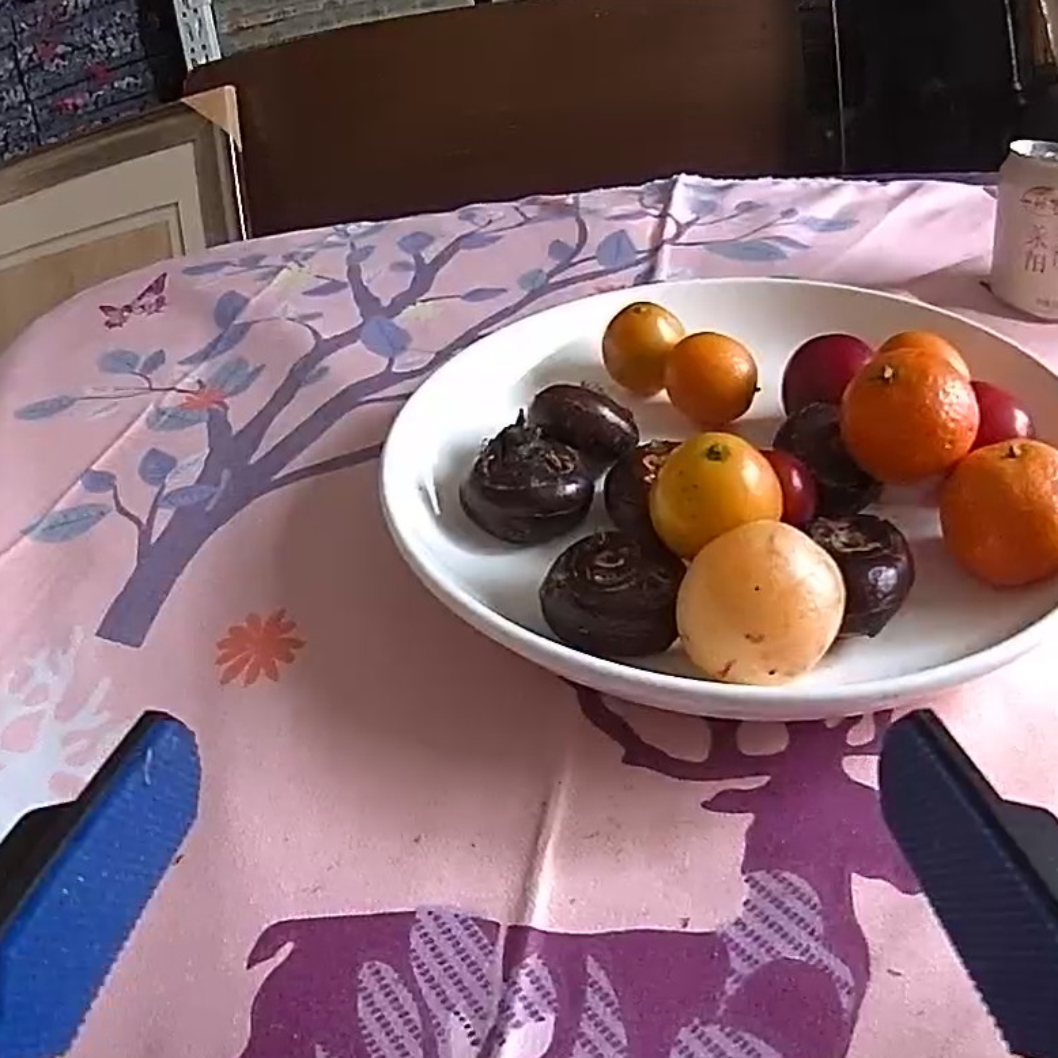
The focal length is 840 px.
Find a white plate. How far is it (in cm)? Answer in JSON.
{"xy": [952, 634], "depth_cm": 21.6}
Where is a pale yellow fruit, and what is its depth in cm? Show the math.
Pixel: (763, 590)
Edges: (677, 603), (845, 603)
Span in the image = 845 - 677 = 168 px
Real span ≈ 4.2 cm
Depth = focal length · real span / span in the image = 840 · 4.2 / 168 = 21.0 cm
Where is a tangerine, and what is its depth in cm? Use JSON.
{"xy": [1012, 505], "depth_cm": 21.0}
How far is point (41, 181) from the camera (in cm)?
106.8
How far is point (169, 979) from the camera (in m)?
0.166
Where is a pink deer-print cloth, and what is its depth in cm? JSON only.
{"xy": [506, 996], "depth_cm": 16.0}
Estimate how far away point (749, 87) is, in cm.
105.2
